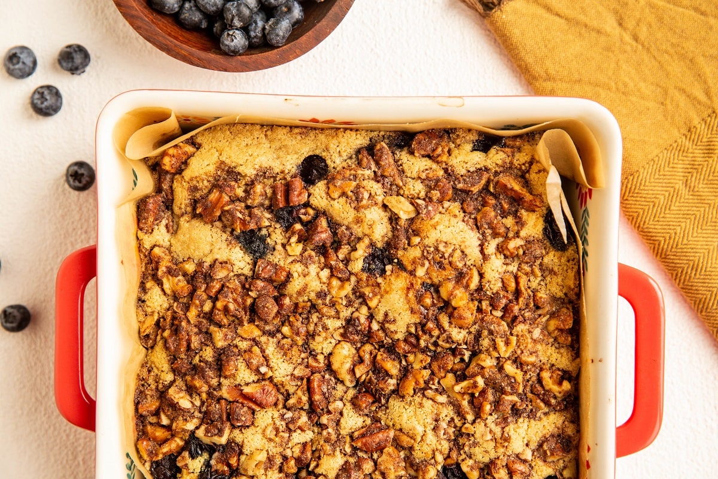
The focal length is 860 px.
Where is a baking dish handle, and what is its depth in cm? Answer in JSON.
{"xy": [643, 360], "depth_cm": 37.8}
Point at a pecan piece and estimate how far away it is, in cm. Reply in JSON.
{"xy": [387, 163], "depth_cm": 38.1}
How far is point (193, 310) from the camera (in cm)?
37.8
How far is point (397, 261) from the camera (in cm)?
38.0
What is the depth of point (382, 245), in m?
0.381
